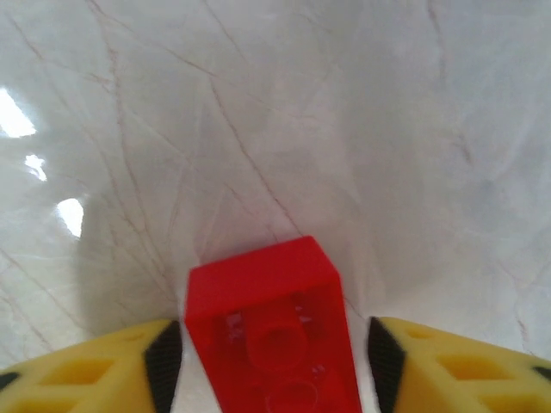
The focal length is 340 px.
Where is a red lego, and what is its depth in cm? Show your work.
Position in the image: (267, 317)
Edge pixels: (195, 346), (345, 322)
Size in pixels = sqrt((345 - 195)**2 + (346 - 322)**2) = 152 px
Physical size ~ 3.2 cm
Distance = focal length * physical size / size in pixels = 340 * 3.2 / 152 = 7.2 cm
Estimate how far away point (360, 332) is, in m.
0.102
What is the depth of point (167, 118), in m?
0.073
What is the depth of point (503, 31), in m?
0.079
